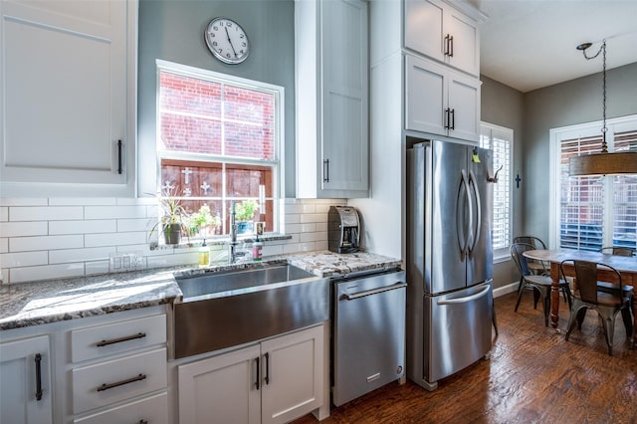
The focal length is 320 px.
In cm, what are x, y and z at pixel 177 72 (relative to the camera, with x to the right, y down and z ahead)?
(-95, -94, 212)

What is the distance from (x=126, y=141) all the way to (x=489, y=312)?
9.34ft

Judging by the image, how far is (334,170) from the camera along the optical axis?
2.32m

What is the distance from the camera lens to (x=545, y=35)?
10.6 feet

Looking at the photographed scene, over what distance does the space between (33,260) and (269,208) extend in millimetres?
1445

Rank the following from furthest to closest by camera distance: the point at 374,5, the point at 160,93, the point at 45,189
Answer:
the point at 374,5 → the point at 160,93 → the point at 45,189

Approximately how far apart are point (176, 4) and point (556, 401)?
3644mm

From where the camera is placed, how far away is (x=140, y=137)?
197 centimetres

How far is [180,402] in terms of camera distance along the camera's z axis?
1.46 meters

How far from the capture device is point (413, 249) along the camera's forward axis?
2.28 meters

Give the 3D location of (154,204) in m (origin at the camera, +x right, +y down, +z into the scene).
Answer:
(-1.04, -0.05, 2.01)

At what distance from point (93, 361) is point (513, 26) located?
416 centimetres

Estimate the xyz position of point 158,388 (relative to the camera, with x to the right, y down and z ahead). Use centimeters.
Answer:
(-72, 79, 142)

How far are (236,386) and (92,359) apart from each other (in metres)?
0.66

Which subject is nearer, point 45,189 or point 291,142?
point 45,189

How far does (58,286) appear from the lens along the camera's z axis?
1602mm

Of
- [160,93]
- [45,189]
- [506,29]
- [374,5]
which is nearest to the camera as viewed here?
[45,189]

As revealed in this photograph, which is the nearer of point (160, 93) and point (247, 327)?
point (247, 327)

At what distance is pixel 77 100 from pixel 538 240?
208 inches

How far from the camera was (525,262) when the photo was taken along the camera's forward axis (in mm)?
3867

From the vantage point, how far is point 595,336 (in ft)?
10.2

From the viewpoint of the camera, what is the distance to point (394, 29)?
7.50 feet

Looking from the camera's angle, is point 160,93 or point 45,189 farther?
point 160,93
